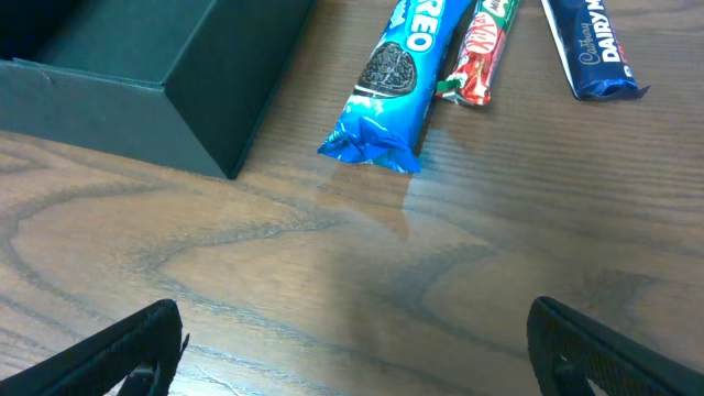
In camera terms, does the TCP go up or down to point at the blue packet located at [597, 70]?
Up
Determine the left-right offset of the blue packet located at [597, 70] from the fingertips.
Right: 0.148 meters
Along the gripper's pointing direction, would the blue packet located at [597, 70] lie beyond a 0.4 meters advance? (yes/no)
No
